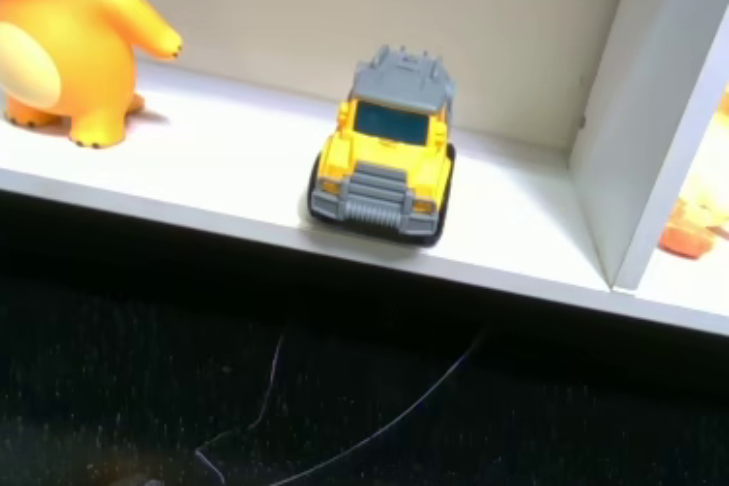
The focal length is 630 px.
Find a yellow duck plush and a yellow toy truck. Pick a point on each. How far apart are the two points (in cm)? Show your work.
Yellow duck plush: at (720, 198), depth ≈ 35.6 cm
Yellow toy truck: at (379, 179), depth ≈ 26.0 cm
Gap in the image plane ≈ 18.7 cm
Depth gap = 35.6 - 26.0 = 9.6 cm
Straight-line distance = √(gap in the image plane² + depth gap²) = √(18.7² + 9.6²) = 21.0 cm
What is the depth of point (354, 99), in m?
0.26
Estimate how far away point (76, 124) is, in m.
0.31
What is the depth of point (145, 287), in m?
0.39
